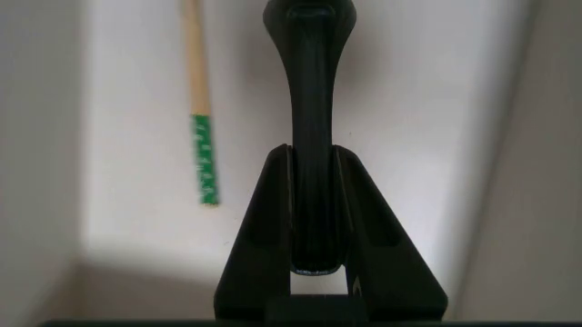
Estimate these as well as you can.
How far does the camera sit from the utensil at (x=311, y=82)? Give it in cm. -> 12.2 centimetres.
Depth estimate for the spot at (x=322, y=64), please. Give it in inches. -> 4.9 inches.
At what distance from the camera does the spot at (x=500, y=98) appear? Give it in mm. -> 203 millimetres.
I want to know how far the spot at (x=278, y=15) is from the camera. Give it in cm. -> 13.3 centimetres.
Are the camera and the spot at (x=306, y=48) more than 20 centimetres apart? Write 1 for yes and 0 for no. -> 0
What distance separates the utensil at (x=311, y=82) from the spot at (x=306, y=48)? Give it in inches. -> 0.6 inches.
